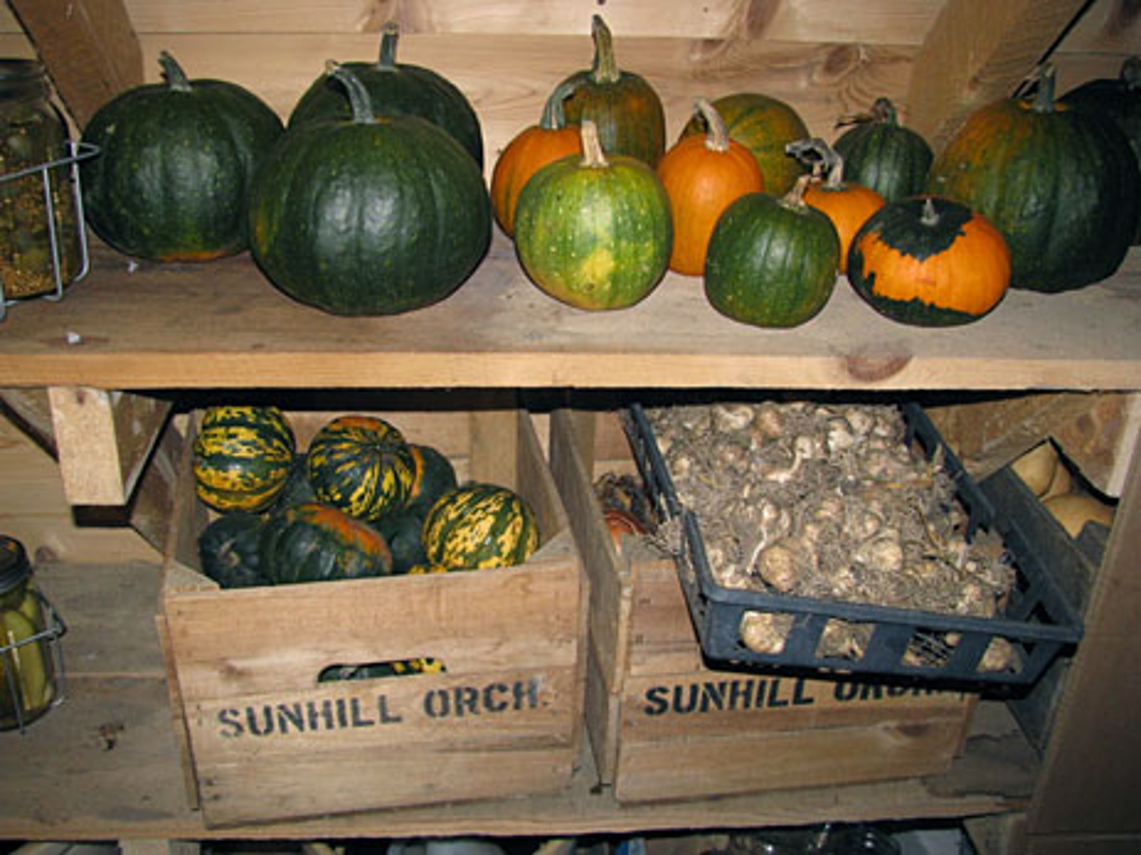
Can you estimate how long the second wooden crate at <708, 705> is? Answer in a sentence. The longest side of the second wooden crate at <708, 705> is approximately 0.54 m.
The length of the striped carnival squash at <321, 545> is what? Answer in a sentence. The longest measurement of the striped carnival squash at <321, 545> is around 0.15 m.
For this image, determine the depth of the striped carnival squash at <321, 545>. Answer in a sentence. By my estimate, the striped carnival squash at <321, 545> is 1.62 m from the camera.
